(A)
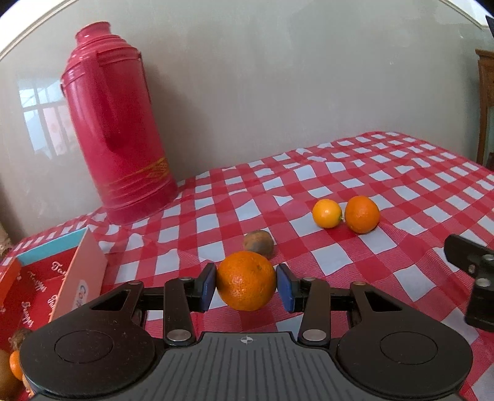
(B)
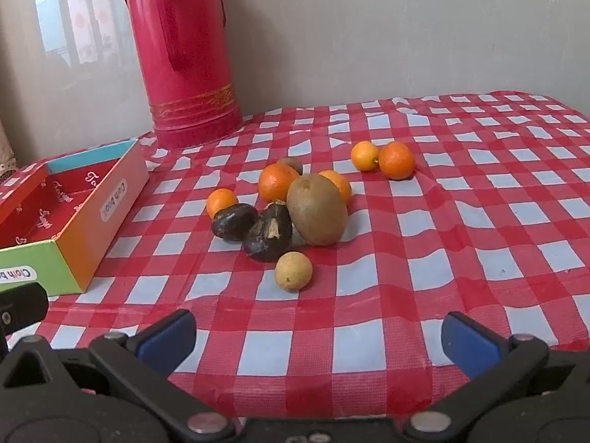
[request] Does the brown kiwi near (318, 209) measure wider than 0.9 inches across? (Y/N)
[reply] Y
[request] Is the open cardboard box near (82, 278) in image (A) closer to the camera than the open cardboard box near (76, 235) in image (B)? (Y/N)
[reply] Y
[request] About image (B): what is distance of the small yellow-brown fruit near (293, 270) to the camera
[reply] 9.8 inches
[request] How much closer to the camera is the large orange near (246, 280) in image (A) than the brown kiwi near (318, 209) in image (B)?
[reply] 5.6 inches
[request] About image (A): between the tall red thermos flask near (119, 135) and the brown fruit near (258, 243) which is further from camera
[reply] the tall red thermos flask
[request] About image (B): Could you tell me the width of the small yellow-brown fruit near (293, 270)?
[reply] 1.0 inches
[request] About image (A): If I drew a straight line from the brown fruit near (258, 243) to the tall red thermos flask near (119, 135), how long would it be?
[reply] 10.0 inches
